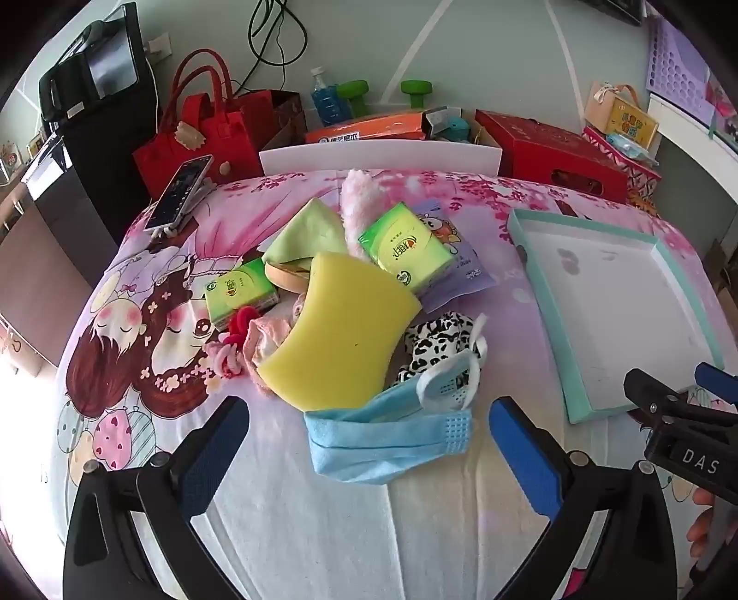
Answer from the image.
How far back from the lens is pixel (433, 202) in cm? Return JSON.
Answer:
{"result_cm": 24.4}
How far back from the lens is pixel (156, 242) in cm? Return JSON.
Answer:
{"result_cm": 31.3}
How far back from the lens is pixel (239, 297) in cm? Return JSON.
Answer:
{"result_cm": 22.3}
How far back from the lens is pixel (297, 498) in cm? Return JSON.
Answer:
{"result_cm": 15.1}
How far back from the lens is pixel (280, 489) in cm? Return JSON.
Answer:
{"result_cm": 15.4}
How far back from the lens is pixel (317, 460) in cm? Return JSON.
Answer:
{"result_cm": 12.0}
how far away is pixel (348, 520) from the camera in this shot
In cm, please. Return JSON.
Answer:
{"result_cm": 14.2}
